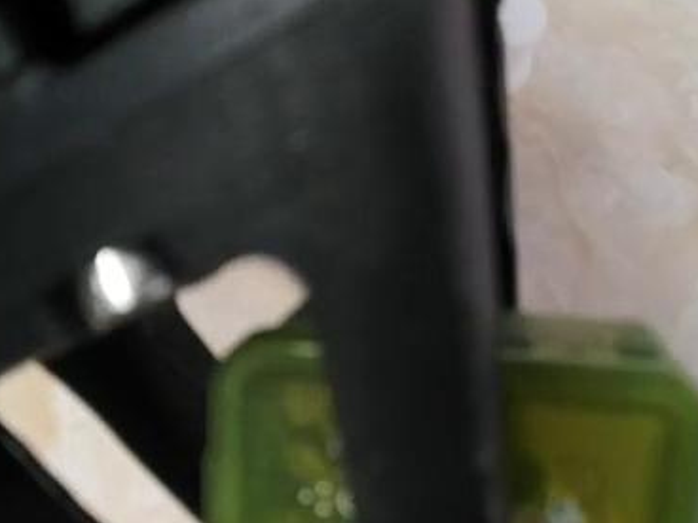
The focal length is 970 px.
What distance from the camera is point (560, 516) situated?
75mm

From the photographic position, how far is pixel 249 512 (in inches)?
3.17

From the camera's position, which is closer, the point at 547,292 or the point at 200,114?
the point at 200,114

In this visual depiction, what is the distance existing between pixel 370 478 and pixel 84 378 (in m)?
0.057

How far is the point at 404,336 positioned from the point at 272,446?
0.027m

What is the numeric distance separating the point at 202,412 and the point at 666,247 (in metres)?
0.247

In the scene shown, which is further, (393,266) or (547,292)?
(547,292)

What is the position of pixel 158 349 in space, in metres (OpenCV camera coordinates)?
(-0.022, 0.010, 0.112)

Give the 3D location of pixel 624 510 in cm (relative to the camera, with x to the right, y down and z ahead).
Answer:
(2.2, 2.0, 7.4)

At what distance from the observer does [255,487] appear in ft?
0.262

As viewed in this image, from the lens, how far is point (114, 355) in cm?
10.8

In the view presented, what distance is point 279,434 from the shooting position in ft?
0.257

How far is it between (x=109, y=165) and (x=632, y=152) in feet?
1.019

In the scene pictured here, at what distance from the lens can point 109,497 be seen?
0.807ft

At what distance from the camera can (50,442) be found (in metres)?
0.250

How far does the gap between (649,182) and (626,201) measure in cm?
1.4

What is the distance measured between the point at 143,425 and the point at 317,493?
0.121 ft

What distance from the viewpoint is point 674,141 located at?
0.345 metres

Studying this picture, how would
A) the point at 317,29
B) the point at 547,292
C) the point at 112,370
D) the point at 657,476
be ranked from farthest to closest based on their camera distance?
1. the point at 547,292
2. the point at 112,370
3. the point at 657,476
4. the point at 317,29

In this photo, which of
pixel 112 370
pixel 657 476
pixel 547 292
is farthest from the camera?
pixel 547 292

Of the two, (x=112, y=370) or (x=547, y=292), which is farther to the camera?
(x=547, y=292)

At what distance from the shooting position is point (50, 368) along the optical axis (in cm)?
10.9

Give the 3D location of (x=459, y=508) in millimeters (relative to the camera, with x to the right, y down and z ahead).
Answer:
(7, 16, 62)
